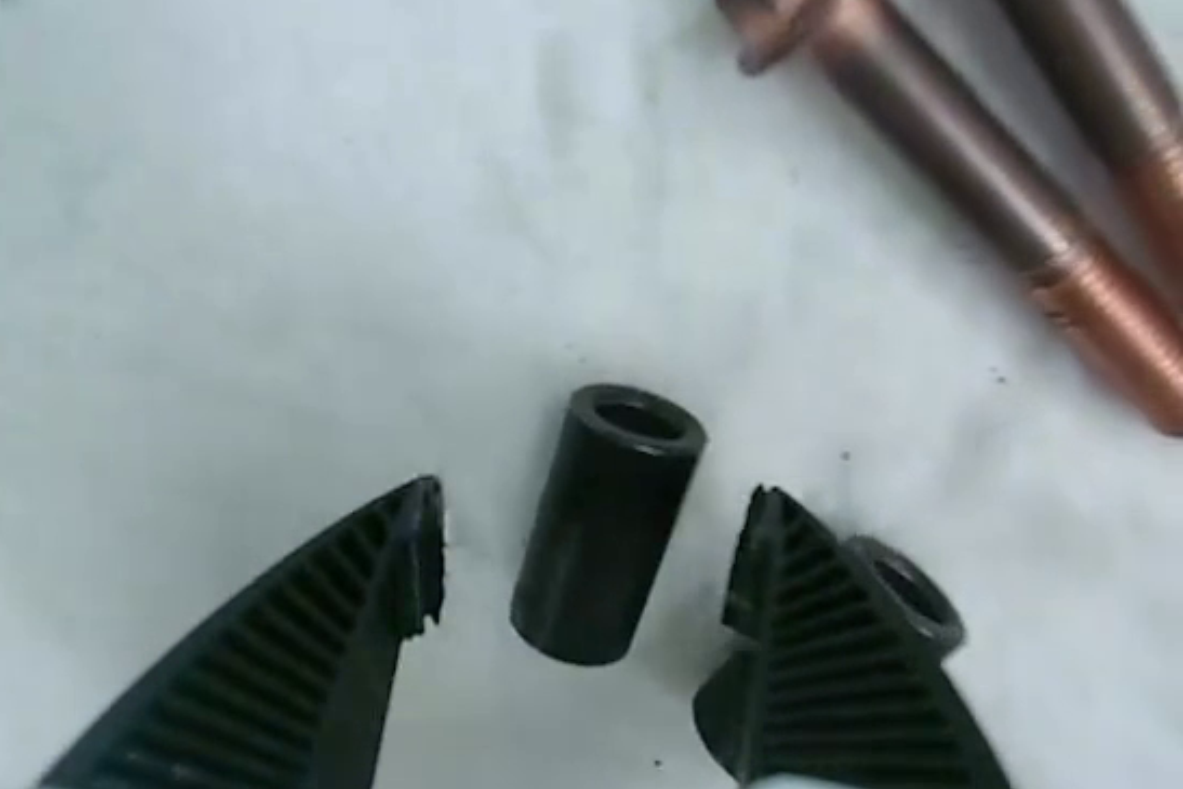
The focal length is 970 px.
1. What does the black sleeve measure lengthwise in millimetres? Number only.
43
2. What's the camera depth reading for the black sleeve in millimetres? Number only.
139
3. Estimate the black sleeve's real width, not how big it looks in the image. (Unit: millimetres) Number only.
20
